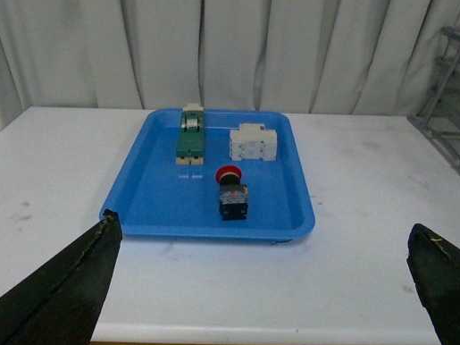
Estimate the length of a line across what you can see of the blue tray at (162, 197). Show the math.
Physical size ≈ 26.0 cm
Edges: (119, 171), (302, 177)
Apparent size = sqrt((302 - 119)^2 + (177 - 171)^2) = 183 px
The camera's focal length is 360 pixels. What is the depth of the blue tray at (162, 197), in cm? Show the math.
Depth = focal length * physical size / apparent size = 360 * 26.0 / 183 = 51.1 cm
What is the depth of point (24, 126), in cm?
68.1
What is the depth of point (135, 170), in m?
0.527
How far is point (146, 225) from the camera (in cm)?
46.0
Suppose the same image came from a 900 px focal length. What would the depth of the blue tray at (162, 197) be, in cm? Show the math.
Depth = focal length * physical size / apparent size = 900 * 26.0 / 183 = 127.9 cm
